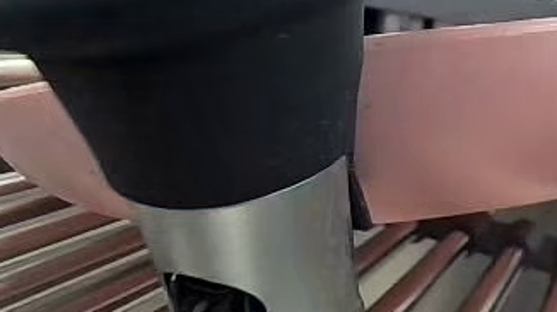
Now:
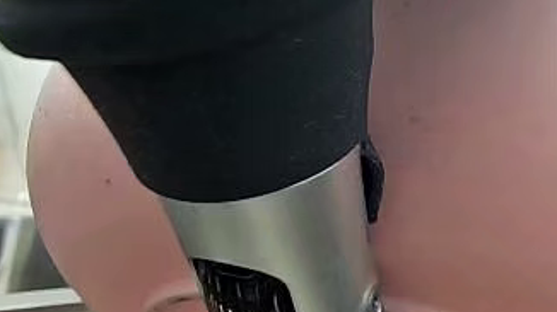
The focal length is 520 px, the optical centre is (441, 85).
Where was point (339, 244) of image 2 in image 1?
on the gripper
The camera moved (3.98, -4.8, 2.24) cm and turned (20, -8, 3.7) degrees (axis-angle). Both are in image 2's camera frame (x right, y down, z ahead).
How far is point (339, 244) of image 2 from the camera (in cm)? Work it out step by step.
In image 1: it moves with the camera, so can't triangulate
Depth: about 7.0 cm
